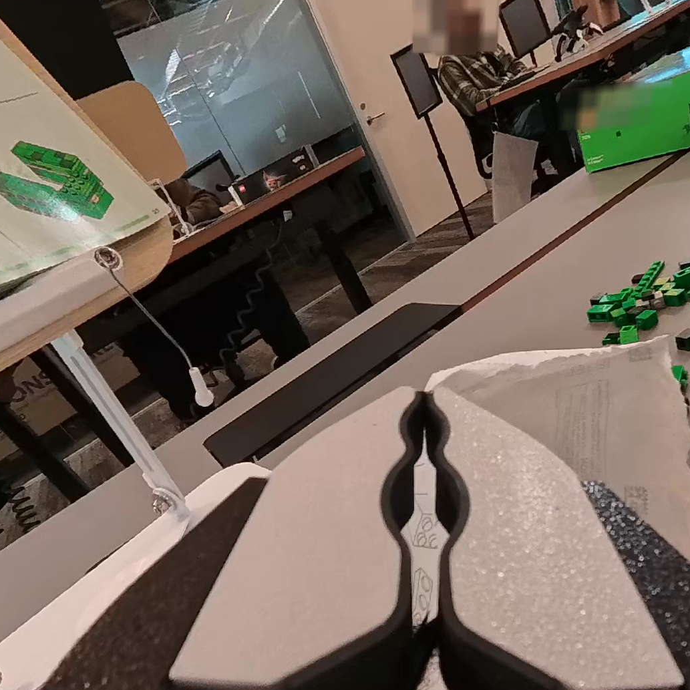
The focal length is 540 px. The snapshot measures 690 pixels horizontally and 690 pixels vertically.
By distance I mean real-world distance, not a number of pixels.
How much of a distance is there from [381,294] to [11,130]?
10.673 feet

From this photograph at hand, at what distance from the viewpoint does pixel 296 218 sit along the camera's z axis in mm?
1772

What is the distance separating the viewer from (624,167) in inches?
25.95

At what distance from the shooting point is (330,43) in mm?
4032

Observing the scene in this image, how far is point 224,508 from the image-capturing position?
89 millimetres

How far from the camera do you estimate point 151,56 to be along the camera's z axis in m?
3.73

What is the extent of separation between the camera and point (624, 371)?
134mm

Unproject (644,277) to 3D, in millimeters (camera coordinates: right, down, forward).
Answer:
(215, -45, 365)

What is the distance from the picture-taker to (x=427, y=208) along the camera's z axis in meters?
4.57

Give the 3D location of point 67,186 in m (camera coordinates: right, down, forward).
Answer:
(-0.142, -0.078, 0.331)

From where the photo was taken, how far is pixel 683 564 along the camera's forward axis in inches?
2.70

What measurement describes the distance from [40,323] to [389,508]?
0.824 feet

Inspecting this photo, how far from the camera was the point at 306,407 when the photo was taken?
464 millimetres

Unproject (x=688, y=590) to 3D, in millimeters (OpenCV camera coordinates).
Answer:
(48, 34, 64)
